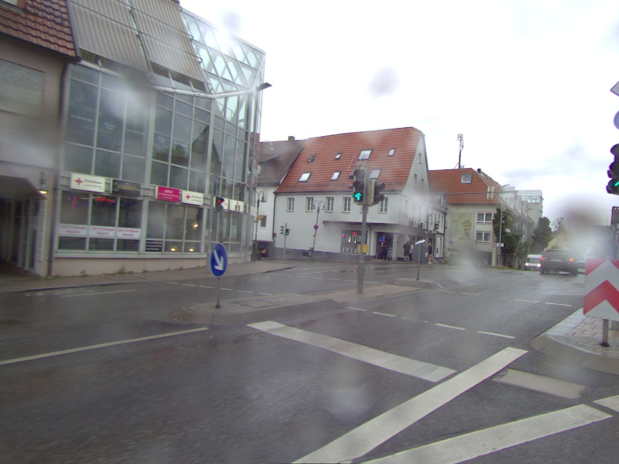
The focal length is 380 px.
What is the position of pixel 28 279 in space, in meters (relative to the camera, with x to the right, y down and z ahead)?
(-7.60, 1.24, 10.54)

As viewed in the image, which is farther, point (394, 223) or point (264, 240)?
point (264, 240)

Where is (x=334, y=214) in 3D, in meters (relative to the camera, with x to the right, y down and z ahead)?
(2.30, -1.50, 34.66)

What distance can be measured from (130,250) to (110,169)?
2.65 m

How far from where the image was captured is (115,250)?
1276 cm

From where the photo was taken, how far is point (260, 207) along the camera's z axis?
39200mm

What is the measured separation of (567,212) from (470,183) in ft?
183

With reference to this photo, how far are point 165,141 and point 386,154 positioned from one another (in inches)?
976

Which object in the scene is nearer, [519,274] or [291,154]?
[519,274]

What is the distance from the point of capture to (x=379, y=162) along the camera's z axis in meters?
34.9

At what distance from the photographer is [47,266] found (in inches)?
437

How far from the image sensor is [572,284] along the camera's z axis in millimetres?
5020

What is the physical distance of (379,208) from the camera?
3259cm

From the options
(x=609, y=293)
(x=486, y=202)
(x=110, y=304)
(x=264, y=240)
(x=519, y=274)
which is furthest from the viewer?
(x=486, y=202)

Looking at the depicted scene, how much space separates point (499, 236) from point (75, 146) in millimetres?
52590

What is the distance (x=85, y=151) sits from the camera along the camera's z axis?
475 inches

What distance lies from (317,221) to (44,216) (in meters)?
25.7

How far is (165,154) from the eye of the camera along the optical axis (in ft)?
45.9

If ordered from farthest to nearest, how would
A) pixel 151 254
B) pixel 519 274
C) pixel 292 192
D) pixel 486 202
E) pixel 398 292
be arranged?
pixel 486 202, pixel 292 192, pixel 151 254, pixel 398 292, pixel 519 274

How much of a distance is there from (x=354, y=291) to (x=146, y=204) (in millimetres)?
8108

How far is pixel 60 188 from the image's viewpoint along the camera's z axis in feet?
38.0

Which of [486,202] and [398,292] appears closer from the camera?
[398,292]

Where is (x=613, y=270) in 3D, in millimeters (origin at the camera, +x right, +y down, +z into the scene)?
(3857, 464, 4704)
